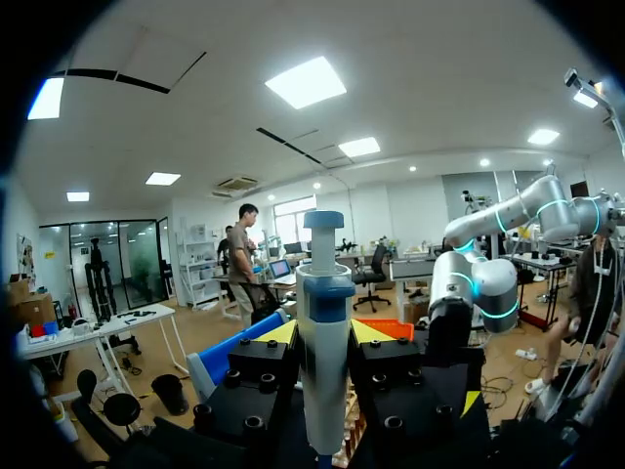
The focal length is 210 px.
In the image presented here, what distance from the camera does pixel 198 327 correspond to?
272.1 cm

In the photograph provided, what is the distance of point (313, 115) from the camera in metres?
2.126

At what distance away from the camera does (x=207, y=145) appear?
227.7cm

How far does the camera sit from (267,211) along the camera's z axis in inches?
252.25

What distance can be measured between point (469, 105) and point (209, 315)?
5.297 meters

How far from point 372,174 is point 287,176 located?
1934mm

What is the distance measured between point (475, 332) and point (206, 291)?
16.460 feet

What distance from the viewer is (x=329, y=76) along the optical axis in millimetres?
1364

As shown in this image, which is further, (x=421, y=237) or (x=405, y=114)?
(x=421, y=237)

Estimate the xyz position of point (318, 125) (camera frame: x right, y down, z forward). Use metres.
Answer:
(-0.039, -1.531, 2.364)

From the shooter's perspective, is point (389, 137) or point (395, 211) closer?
point (389, 137)

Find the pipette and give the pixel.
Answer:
(323,282)

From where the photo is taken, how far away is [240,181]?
156.12 inches

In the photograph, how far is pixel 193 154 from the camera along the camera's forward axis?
242.2 centimetres

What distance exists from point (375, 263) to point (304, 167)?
2289mm

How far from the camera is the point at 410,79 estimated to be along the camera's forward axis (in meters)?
1.425

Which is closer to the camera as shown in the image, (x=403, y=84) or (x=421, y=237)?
(x=403, y=84)

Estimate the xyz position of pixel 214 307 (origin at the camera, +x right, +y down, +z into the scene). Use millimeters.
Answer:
(-2307, 1354, 3885)
